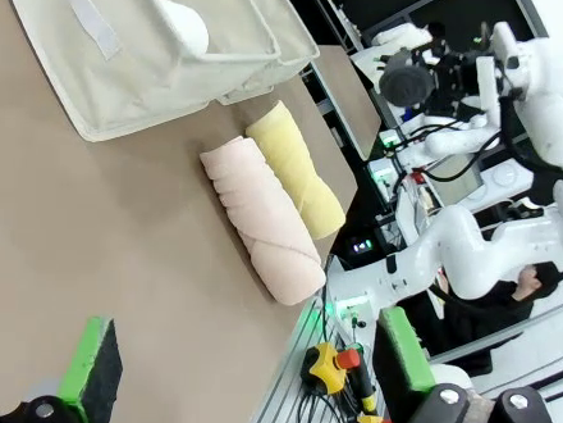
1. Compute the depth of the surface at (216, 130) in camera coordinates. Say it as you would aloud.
Sixty-four centimetres
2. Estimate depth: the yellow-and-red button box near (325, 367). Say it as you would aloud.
Eighty-six centimetres
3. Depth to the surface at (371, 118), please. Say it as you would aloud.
Two hundred fifty-four centimetres
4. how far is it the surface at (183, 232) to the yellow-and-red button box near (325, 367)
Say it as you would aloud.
Fifty-one centimetres
